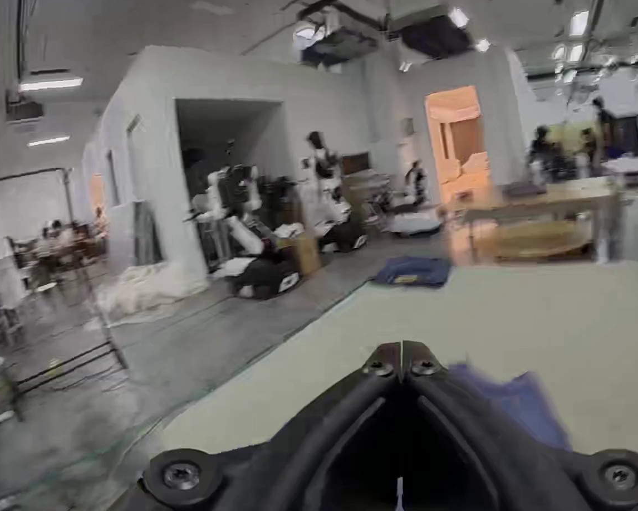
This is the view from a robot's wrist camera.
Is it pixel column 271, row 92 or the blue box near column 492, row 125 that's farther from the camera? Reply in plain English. No blue box in view, so I can't say.
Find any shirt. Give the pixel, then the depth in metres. column 514, row 401, 0.45 m
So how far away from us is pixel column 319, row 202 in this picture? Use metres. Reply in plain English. In camera coordinates, pixel column 319, row 202 has a depth of 4.08 m.
